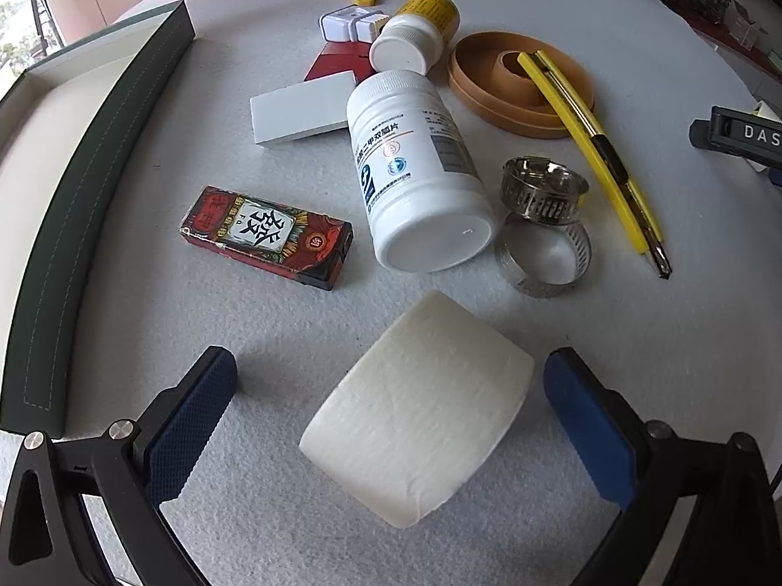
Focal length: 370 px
Is it correct to say that the white block located at (x=304, y=109) sits farther from the camera than the white pill bottle located at (x=429, y=213)? Return JSON. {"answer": "yes"}
Which one, the white block located at (x=304, y=109) or the white pill bottle located at (x=429, y=213), is not the leftmost of the two? Return JSON. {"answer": "the white pill bottle"}
Hauling the white pill bottle located at (x=429, y=213) over to the white block located at (x=304, y=109), which side of the white pill bottle located at (x=429, y=213) is the trailing side, left or right? Return JSON. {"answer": "right"}
